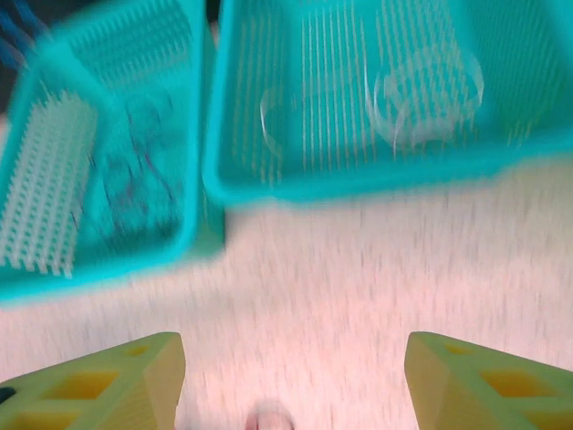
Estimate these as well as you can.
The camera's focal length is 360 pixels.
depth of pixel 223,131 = 293 millimetres
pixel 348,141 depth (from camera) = 361 millimetres
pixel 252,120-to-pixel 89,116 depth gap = 167 millimetres
